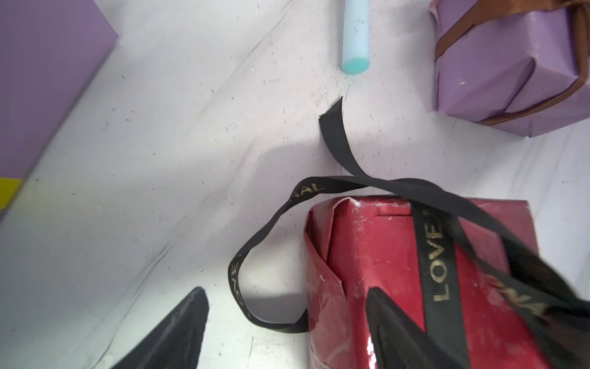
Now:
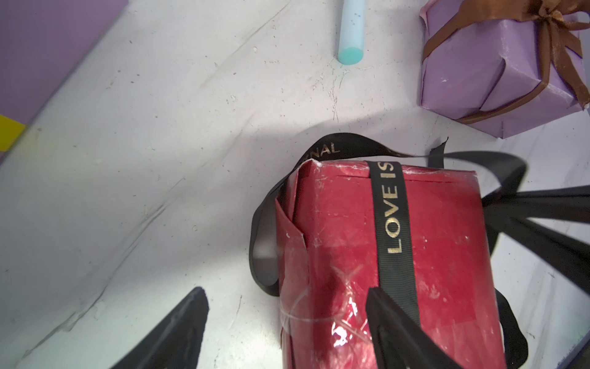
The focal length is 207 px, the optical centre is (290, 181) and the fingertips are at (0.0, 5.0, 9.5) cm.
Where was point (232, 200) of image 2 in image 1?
[237, 234]
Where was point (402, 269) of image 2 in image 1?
[451, 319]
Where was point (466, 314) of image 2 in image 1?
[522, 367]
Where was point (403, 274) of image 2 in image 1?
[452, 324]
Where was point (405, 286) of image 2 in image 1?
[454, 338]
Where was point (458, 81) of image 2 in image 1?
[480, 83]
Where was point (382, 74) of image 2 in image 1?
[391, 80]
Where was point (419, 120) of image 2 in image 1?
[435, 126]
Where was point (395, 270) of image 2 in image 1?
[443, 320]
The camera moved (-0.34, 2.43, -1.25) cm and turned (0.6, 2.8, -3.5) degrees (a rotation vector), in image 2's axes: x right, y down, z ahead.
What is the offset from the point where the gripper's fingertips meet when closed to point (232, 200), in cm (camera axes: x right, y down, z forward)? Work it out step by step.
Match in image 1: (237, 234)
Lens distortion: small
With the camera's turn undone = (237, 234) rotated by (-0.6, -2.8, 3.5) degrees = (223, 233)
Disparity in y = 233 - 200 = 33 px
Pixels from centre = 233 - 181 = 52 px
Depth = (focal length × move down - pixels from centre × move ahead) / disparity = (207 × 2.43 - 52 × (-1.25)) / 33 = (503.01 - (-65)) / 33 = 568.01 / 33 = 17.2 cm
Right of the camera ≈ -4.8 cm
Down from the camera ≈ 1.4 cm
From the fingertips = (right, down, depth) - fingertips = (-4.8, 1.4, 17.2) - (0.0, 5.0, 9.5) = (-4.8, -3.6, 7.7) cm
Is that point where the fingertips would close? no
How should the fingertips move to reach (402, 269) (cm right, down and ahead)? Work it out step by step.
Match in image 1: (451, 319)
Lens distortion: small
With the camera's turn undone = (451, 319) rotated by (-0.6, -2.8, 3.5) degrees = (428, 326)
Disparity in y = 326 - 269 = 57 px
Pixels from centre = 326 - 181 = 145 px
Depth = (focal length × move down - pixels from centre × move ahead) / disparity = (207 × 2.43 - 145 × (-1.25)) / 57 = (503.01 - (-181.25)) / 57 = 684.26 / 57 = 12.0 cm
Right of the camera ≈ 6.5 cm
Down from the camera ≈ 4.8 cm
From the fingertips = (right, down, depth) - fingertips = (6.5, 4.8, 12.0) - (0.0, 5.0, 9.5) = (6.5, -0.2, 2.5) cm
Is that point where the fingertips would close? no
